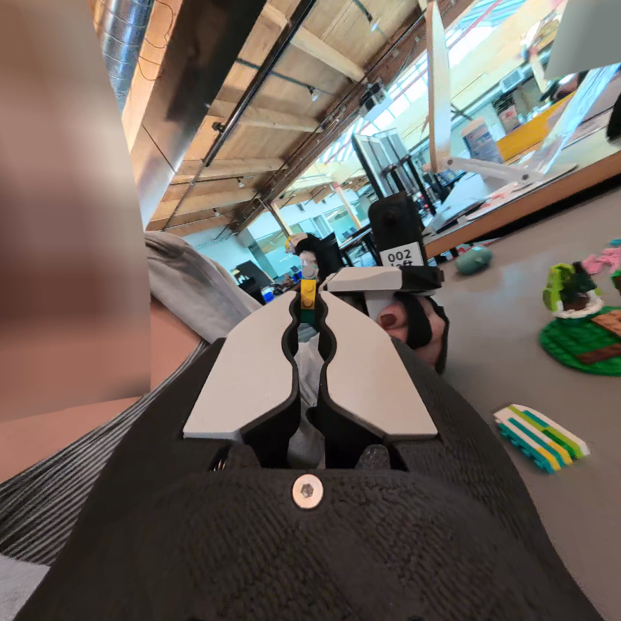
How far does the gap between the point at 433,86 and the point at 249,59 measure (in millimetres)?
4179

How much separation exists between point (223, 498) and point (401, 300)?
0.165m

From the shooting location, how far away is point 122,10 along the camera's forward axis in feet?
5.075

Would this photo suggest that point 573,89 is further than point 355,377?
Yes

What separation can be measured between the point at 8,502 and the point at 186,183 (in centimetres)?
543.8

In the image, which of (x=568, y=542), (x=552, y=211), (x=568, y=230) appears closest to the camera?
(x=568, y=542)

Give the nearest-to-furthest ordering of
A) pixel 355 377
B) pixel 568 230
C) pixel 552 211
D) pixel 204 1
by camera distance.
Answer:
pixel 355 377, pixel 568 230, pixel 552 211, pixel 204 1

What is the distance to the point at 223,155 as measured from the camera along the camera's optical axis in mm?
4833

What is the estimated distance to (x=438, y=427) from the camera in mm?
65

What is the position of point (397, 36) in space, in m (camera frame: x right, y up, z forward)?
(1.551, 4.858, 4.618)

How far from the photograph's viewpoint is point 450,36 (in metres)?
4.656

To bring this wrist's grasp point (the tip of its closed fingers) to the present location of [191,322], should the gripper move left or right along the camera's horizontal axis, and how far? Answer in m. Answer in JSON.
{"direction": "left", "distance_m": 0.138}

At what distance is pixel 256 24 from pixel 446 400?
4.361 metres

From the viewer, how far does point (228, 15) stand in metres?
1.754

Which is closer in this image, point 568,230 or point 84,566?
point 84,566

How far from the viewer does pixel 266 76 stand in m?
3.132

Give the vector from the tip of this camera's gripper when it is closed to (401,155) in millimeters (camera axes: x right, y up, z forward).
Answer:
(437, 736, 1106)

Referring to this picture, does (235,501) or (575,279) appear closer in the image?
(235,501)

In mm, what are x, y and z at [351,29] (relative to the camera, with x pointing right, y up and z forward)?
(621, 4225, 3924)

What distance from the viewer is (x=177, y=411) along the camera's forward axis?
0.226 feet

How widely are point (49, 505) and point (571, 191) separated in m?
0.708

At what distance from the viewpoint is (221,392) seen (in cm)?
7.4

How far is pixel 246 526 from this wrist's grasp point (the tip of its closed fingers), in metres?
0.110

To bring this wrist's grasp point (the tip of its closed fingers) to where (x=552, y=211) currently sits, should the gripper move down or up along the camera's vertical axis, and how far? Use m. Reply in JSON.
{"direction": "up", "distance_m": 0.171}

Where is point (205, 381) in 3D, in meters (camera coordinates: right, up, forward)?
(-0.031, -0.021, 0.078)

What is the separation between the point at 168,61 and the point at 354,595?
3.062 meters

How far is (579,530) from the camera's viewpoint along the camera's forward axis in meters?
0.112
